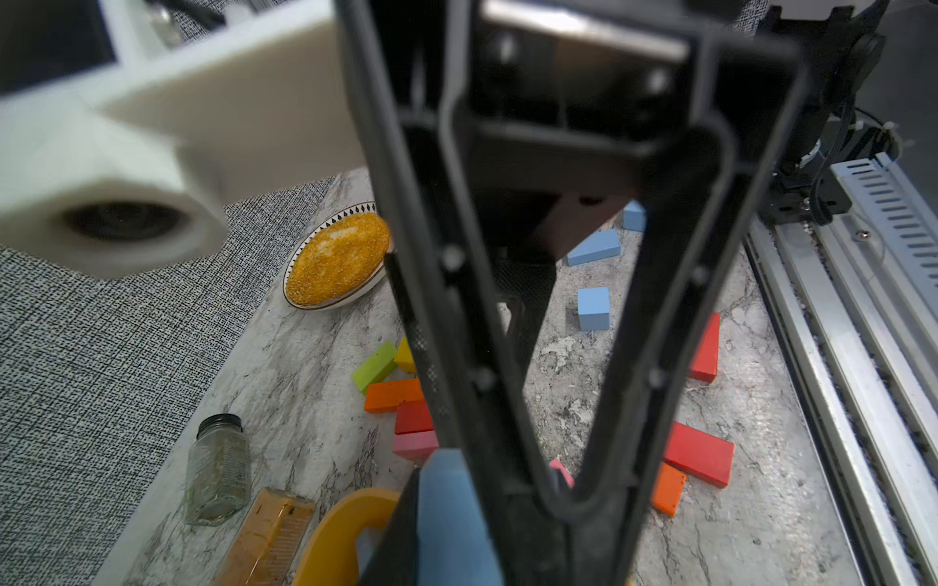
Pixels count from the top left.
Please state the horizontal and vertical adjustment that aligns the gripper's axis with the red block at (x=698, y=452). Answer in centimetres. It's 16.2 centimetres right and 11.6 centimetres down in the gripper's frame.
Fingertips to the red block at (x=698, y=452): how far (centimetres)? That's about 22.6 centimetres.
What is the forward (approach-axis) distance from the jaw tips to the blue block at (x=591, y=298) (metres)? Roughly 0.227 metres ahead of the tips.
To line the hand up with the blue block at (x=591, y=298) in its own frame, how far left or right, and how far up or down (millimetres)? You'd move 111 millimetres right and 58 millimetres down.
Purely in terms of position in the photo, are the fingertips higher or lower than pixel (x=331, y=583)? In the photo, the fingertips appear higher than pixel (x=331, y=583).
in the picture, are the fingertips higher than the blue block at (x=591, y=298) No.
